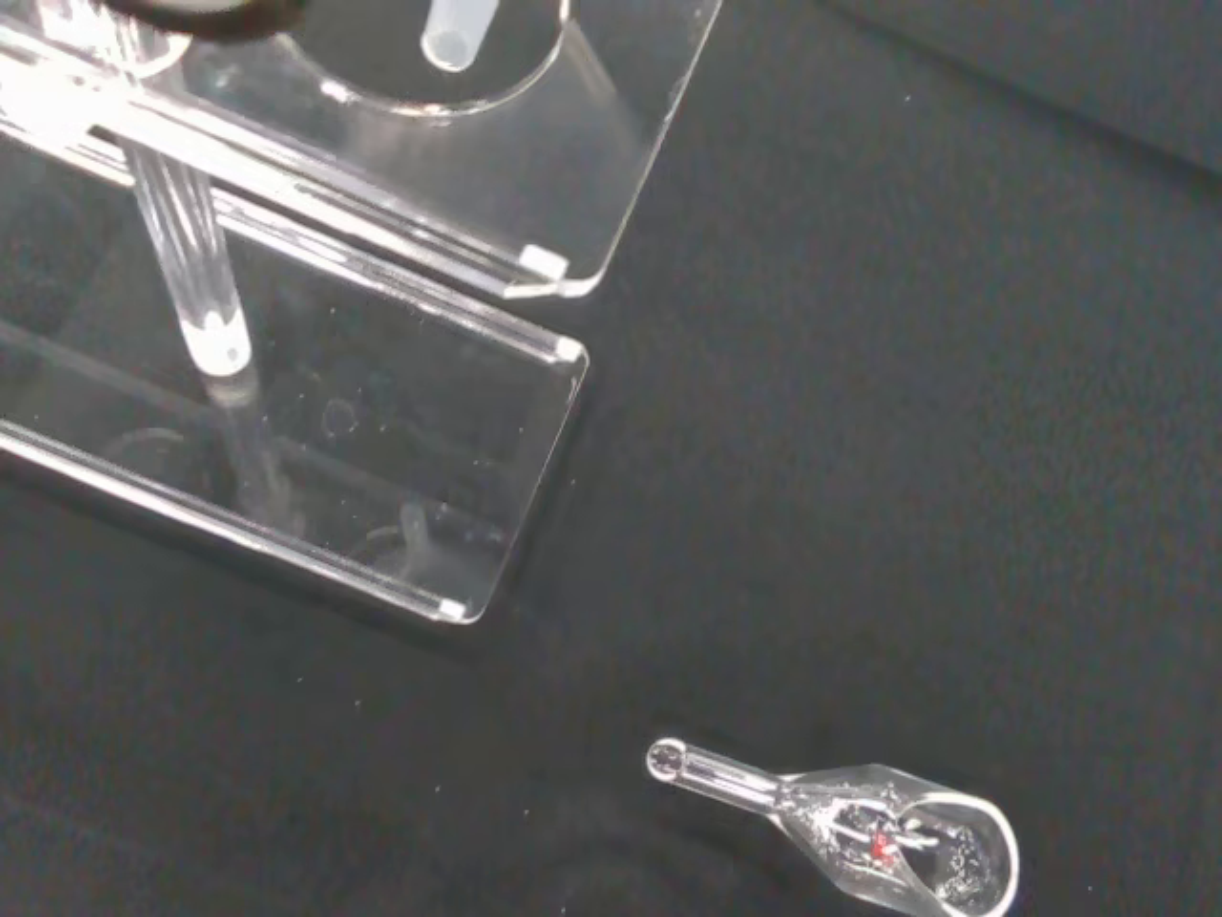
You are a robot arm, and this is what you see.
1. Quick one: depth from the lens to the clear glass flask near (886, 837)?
32.9 cm
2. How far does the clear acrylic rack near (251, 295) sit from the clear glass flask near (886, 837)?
24.5 cm
